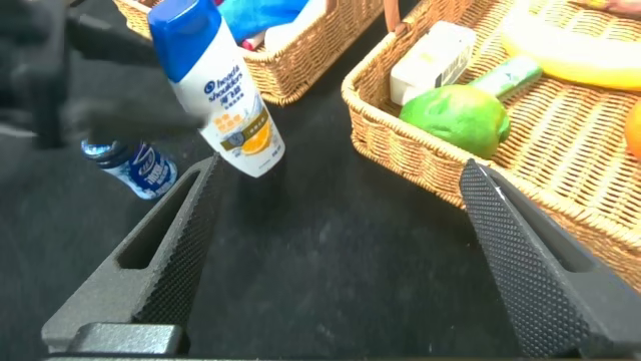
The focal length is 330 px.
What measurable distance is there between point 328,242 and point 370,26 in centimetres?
28.2

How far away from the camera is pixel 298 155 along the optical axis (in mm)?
327

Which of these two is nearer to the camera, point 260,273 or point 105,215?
point 260,273

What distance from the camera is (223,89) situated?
24.0 centimetres

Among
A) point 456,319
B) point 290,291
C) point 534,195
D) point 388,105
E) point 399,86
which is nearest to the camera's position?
point 534,195

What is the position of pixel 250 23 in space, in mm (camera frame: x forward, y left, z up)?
(380, 79, 188)

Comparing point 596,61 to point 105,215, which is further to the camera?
point 105,215

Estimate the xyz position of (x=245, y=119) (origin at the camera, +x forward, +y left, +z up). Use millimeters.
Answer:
(268, 60, 53)

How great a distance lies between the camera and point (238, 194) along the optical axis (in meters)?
0.319

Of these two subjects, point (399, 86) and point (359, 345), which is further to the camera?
point (399, 86)

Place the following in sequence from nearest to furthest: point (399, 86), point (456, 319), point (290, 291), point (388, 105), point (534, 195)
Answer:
point (534, 195)
point (456, 319)
point (290, 291)
point (399, 86)
point (388, 105)

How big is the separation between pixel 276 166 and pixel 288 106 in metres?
0.080

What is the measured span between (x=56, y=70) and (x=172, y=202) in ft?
0.449

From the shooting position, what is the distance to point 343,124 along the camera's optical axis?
1.095 ft

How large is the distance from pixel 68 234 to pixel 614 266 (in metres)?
0.467

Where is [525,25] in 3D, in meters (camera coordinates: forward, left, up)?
(0.306, -0.197, 0.150)

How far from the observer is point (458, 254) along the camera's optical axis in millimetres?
247

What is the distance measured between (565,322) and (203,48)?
0.755 ft

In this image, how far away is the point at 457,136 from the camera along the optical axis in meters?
0.230

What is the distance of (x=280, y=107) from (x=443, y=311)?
259 mm

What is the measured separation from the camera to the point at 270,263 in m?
0.276

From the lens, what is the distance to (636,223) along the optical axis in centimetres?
22.8

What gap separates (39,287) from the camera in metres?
0.315
